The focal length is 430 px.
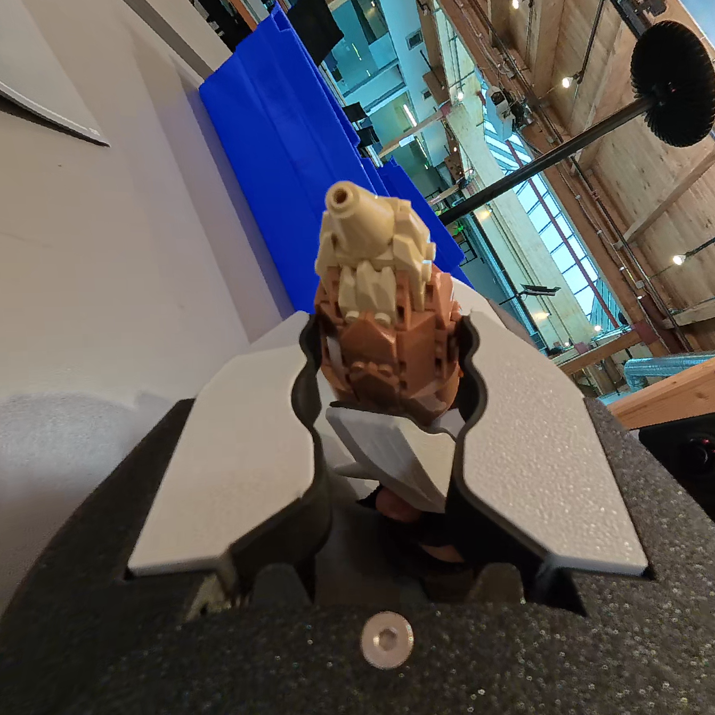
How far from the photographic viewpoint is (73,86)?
23.0cm

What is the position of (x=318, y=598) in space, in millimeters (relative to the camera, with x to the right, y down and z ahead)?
(-17, 114, 209)

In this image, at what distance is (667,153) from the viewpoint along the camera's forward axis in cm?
380.2

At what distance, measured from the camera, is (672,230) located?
4.399 meters

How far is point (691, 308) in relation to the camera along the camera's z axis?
443.8 cm

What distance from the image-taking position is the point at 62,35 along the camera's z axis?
244 mm

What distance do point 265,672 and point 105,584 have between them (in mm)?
28

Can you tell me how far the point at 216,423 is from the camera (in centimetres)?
8.9

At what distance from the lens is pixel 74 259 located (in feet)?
0.574

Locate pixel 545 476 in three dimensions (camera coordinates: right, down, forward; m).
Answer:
(0.033, 0.021, 0.072)

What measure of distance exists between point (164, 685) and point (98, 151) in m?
0.246

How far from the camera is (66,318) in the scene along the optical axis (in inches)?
6.21

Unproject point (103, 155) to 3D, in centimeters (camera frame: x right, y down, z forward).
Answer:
(-12.5, -10.1, 22.3)

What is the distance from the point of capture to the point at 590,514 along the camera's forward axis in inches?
2.59

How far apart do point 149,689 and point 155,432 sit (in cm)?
4.7
